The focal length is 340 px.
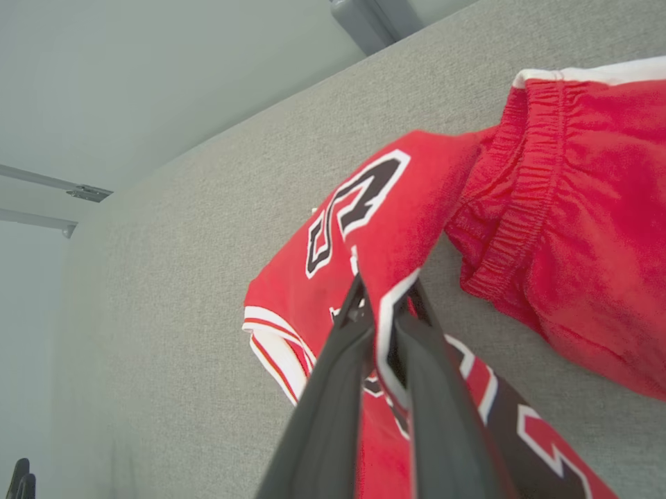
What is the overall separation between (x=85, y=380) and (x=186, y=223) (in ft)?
0.834

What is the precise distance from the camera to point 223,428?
0.868ft

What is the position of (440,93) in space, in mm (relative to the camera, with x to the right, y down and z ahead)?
(61, -90, 189)

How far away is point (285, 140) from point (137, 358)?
0.837ft

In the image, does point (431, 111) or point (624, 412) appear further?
point (431, 111)

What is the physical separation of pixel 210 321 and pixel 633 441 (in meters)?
0.272

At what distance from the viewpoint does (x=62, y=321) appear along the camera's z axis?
47.2 centimetres

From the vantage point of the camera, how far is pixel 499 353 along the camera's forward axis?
0.159 meters

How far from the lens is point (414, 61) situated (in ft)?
0.663

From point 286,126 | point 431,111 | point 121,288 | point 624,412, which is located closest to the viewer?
point 624,412

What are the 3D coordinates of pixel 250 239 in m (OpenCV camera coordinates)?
(-0.062, -0.008, 0.266)

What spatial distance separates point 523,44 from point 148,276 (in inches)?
13.93

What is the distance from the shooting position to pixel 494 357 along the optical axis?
0.160 metres

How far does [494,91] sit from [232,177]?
0.681 feet

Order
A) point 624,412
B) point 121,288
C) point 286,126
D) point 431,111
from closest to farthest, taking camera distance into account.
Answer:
point 624,412, point 431,111, point 286,126, point 121,288

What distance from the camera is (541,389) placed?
148 millimetres

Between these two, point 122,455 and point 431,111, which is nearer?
point 431,111

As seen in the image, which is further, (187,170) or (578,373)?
(187,170)

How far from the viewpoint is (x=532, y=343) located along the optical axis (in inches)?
6.00

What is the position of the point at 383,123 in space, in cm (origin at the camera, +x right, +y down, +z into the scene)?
(3.2, -7.9, 21.0)

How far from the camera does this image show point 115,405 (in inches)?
14.55

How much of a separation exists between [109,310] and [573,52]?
457 millimetres

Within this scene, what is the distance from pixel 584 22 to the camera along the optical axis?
14.7 centimetres
